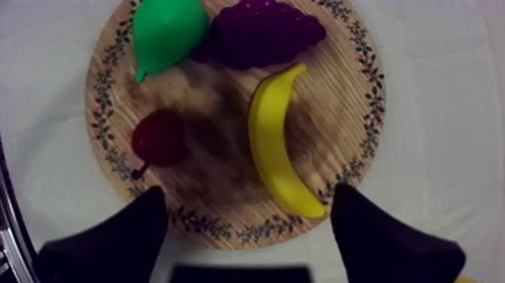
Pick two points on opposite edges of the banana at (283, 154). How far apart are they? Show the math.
True size ≈ 12.7 cm
Opposite edges: (274, 75), (291, 212)
Size in pixels = √((291 − 274)² + (212 − 75)²) = 138 px
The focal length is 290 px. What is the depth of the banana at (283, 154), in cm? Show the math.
Depth = focal length × true size ÷ size in pixels = 290 × 12.7 ÷ 138 = 26.7 cm
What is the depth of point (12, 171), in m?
0.241
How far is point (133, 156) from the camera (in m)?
0.258
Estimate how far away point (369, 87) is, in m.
0.288
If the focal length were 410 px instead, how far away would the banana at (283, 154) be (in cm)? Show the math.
Depth = focal length × true size ÷ size in pixels = 410 × 12.7 ÷ 138 = 37.7 cm
